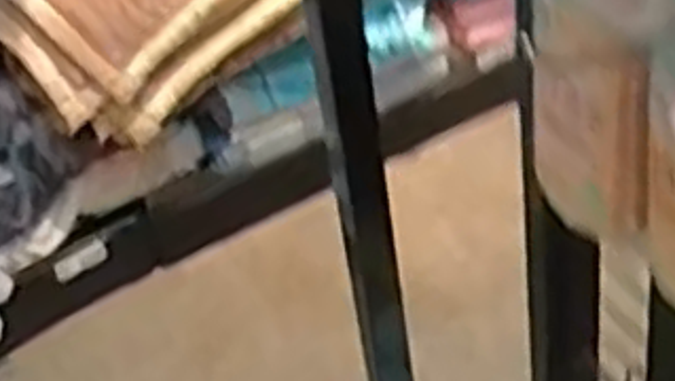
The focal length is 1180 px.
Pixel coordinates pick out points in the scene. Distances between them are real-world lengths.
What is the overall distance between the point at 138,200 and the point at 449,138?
563 millimetres

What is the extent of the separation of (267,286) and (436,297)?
0.288m

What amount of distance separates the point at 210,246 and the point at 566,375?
1.363 meters

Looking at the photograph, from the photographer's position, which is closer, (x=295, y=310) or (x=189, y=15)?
(x=189, y=15)

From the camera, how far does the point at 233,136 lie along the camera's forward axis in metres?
1.959

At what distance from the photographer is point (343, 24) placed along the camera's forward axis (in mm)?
503

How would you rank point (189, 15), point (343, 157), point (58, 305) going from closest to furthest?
point (343, 157)
point (189, 15)
point (58, 305)

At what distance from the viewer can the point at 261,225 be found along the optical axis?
2027 millimetres

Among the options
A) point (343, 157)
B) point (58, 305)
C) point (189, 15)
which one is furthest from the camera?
point (58, 305)

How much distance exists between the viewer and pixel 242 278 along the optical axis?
6.552 ft

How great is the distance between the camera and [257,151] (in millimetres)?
1990

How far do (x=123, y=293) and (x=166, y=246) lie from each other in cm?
10.1

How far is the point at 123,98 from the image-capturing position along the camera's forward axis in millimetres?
1740

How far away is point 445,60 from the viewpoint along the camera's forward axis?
2.035 meters

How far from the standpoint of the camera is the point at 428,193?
2155mm

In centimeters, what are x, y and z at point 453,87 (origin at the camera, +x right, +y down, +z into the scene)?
(20.4, -18.0, 206.3)

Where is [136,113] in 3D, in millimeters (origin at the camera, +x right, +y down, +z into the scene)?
(-296, -115, 1798)

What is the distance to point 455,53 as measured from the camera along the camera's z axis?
203.6 centimetres

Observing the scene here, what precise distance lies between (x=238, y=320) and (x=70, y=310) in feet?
0.868

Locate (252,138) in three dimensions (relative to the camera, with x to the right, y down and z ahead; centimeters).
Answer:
(-13.9, -8.6, 199.0)

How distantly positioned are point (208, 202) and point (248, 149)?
0.362 ft

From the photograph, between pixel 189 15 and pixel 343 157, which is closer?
pixel 343 157
